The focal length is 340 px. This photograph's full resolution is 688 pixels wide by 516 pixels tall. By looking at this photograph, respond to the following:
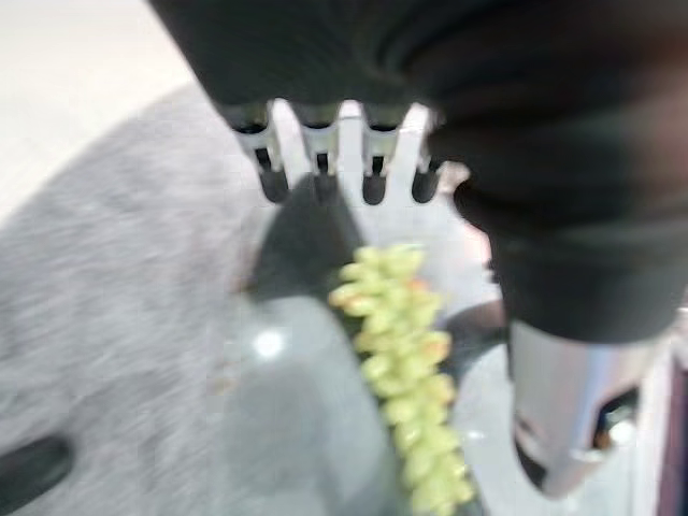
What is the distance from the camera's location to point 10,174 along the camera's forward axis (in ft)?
1.801

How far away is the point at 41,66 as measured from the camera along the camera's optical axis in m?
0.629

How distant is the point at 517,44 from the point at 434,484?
34.7 cm

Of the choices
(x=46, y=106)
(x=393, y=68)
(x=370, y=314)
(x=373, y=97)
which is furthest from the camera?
(x=46, y=106)

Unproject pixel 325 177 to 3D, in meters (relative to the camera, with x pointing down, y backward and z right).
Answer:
(-0.042, -0.142, -0.012)

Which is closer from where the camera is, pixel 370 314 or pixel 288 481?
pixel 370 314

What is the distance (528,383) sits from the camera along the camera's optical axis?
63mm

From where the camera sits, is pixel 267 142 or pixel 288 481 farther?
pixel 288 481

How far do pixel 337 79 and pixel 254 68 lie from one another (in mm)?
18

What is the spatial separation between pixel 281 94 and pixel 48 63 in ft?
2.871

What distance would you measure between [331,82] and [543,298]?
6.4 centimetres

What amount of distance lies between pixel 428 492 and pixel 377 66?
342 mm

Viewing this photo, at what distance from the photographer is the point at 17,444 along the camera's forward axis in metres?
0.446

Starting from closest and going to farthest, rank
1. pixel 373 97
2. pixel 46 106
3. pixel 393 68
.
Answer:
1. pixel 393 68
2. pixel 373 97
3. pixel 46 106

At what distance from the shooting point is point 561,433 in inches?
2.63

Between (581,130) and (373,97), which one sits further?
(373,97)

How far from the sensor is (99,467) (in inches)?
19.05

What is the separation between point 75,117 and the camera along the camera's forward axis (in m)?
0.632

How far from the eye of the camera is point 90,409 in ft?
1.641

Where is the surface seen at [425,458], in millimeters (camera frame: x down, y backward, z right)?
(168, -309, 66)

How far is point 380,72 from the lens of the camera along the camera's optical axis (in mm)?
65

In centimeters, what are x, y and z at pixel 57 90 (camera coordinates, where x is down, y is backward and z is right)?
(-35.3, -63.0, -56.2)
